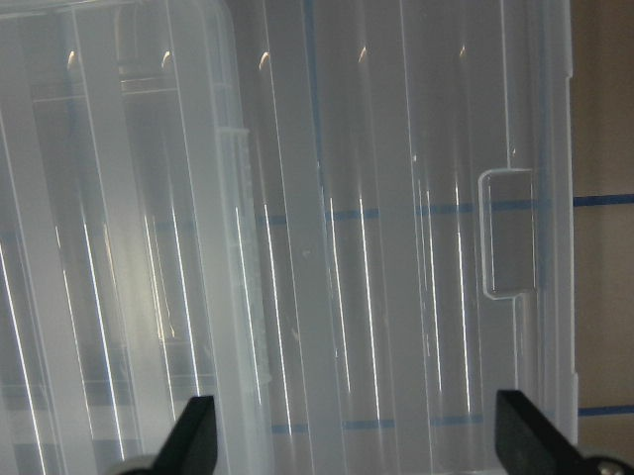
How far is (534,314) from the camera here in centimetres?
49.4

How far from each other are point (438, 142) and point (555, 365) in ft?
0.905

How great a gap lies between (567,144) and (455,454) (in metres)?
0.357

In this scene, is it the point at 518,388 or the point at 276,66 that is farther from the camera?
the point at 518,388

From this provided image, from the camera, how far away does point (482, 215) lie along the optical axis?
0.479m

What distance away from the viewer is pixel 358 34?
1.492ft

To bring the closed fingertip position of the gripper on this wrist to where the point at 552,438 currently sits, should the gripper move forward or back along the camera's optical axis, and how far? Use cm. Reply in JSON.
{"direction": "back", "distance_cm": 4.6}

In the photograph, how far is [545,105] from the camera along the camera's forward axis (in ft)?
1.518

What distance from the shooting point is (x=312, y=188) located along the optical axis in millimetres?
477

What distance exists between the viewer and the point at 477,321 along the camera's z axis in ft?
1.627

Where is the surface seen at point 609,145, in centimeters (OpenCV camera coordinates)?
(29.6, -9.3, 46.7)

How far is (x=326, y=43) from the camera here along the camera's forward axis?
456 mm

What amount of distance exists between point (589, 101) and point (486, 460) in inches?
15.82

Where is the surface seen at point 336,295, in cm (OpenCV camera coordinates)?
(1.8, 6.2, 49.3)

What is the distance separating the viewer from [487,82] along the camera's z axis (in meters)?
0.460

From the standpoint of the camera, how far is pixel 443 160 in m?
0.472

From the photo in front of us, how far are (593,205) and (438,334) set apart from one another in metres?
0.210

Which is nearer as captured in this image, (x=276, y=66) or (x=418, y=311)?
(x=276, y=66)

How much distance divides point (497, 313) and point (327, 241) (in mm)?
199

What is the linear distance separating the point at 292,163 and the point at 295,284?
0.418 feet

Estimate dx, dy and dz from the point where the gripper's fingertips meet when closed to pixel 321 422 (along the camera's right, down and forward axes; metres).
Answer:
(-0.009, 0.149, 0.354)

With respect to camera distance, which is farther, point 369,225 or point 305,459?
point 305,459

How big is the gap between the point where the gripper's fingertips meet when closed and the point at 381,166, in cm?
34.3

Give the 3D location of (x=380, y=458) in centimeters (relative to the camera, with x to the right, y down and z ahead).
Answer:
(7.0, 25.0, 52.0)

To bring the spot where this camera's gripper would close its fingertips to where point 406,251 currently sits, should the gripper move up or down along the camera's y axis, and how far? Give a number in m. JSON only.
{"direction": "up", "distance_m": 0.043}
